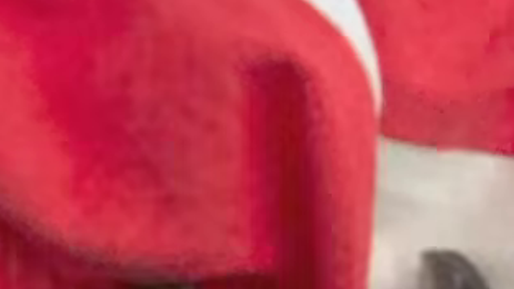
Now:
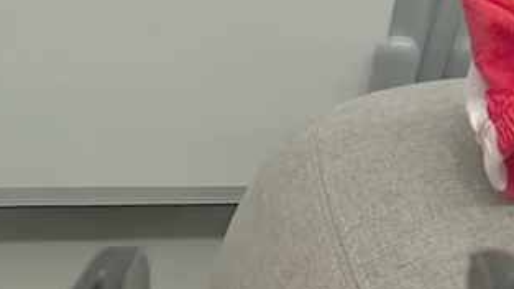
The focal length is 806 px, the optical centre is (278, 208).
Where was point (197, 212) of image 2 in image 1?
out of view
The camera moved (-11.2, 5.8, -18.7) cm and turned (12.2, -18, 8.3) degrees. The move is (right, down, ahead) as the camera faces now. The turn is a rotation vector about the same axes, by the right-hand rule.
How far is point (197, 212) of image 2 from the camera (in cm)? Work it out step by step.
In image 1: out of view, so can't triangulate
Estimated depth ≈ 82.9 cm
